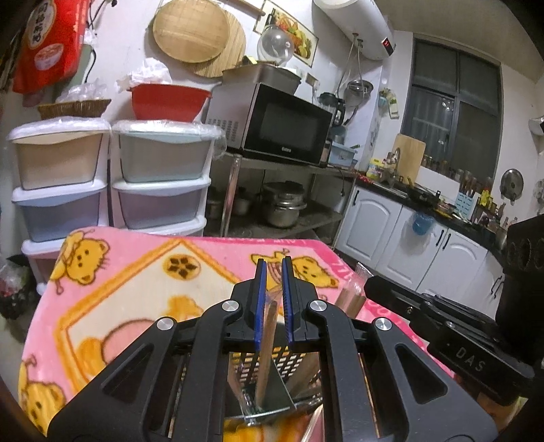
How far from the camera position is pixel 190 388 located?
3.9 cm

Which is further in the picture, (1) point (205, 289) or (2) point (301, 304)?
(1) point (205, 289)

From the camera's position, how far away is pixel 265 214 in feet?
3.657

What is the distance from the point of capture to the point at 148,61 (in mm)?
486

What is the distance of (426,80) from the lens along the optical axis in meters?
1.477

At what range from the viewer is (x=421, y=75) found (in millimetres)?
1492

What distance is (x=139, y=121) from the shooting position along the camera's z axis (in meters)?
0.441

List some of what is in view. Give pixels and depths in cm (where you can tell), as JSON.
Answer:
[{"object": "wooden chopstick", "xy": [266, 336]}, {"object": "black perforated utensil holder", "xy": [292, 360], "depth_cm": 21.4}, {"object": "microwave", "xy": [278, 125], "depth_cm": 75.4}, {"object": "red bowl", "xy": [166, 102], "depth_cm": 49.8}, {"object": "pink bear-print blanket", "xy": [135, 288], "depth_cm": 33.6}]

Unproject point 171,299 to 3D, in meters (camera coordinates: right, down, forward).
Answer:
(-0.192, 0.158, 0.349)

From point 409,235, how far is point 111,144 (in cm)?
178.6

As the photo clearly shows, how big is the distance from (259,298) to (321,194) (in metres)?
1.799

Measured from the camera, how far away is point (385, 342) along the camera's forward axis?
5.4 centimetres

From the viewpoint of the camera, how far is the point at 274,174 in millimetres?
1434

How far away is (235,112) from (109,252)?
0.647m

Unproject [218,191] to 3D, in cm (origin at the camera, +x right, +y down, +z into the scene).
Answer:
(-28.6, -13.5, 111.1)

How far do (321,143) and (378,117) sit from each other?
54.33 inches

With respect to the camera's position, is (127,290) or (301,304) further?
(127,290)

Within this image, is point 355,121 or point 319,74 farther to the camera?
point 355,121
